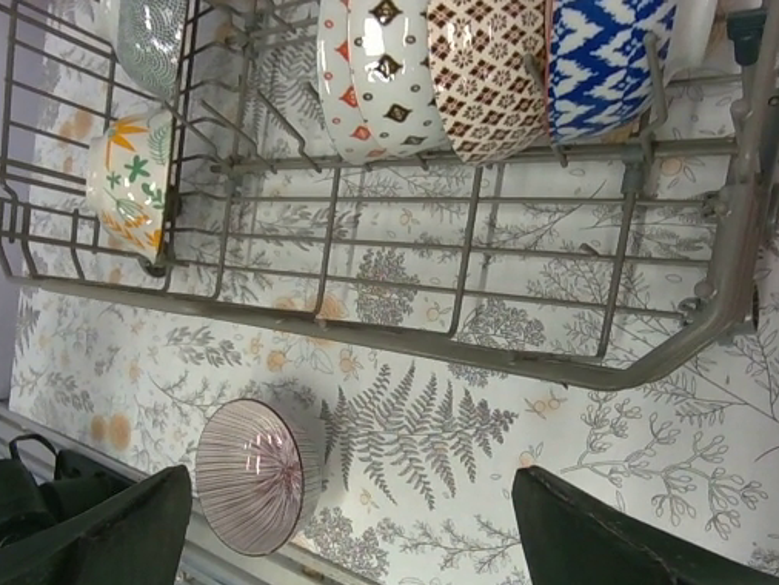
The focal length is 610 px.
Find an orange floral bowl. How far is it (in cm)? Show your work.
Location: (131, 154)
Edge pixels: (122, 244), (132, 115)
Apparent size = sqrt((132 - 122)^2 + (244 - 115)^2) = 129 px
True size ≈ 9.4 cm
Distance from the camera = focal length * true size / apparent size = 610 * 9.4 / 129 = 44.4 cm
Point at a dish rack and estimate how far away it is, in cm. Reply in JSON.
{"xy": [273, 242], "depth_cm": 49.9}
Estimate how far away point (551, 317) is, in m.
0.36
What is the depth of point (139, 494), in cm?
11.4
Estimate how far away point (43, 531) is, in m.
0.09
